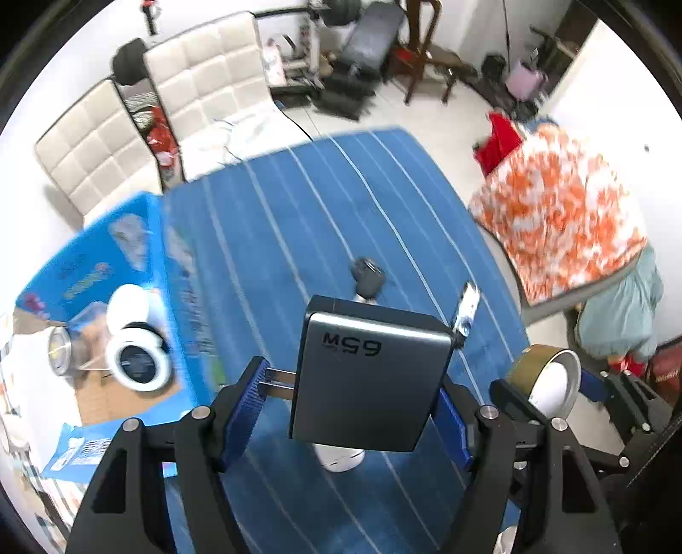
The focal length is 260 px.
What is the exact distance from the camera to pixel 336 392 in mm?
90

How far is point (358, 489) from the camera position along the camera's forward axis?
23.9 centimetres

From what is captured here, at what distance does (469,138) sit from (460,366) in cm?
175.8

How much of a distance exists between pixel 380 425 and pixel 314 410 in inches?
1.06

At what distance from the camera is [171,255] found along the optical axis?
8.15 inches

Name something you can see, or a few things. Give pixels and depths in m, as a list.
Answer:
- charger [367, 375]: 0.089 m

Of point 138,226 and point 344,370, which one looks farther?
point 138,226

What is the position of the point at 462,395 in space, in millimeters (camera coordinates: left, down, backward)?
(-44, 39, -84)

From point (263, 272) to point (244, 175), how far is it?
6.41 inches

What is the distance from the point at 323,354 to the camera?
87 mm

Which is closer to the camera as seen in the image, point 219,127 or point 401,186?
point 401,186

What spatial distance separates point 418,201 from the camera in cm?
35.1

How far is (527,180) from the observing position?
1.648 feet

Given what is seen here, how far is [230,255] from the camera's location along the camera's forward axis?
30.7cm

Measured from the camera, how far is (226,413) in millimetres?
74

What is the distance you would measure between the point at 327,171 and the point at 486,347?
1.083ft

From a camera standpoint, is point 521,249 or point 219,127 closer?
point 521,249

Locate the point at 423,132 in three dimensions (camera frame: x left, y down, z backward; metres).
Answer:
(-0.507, -0.999, -1.389)
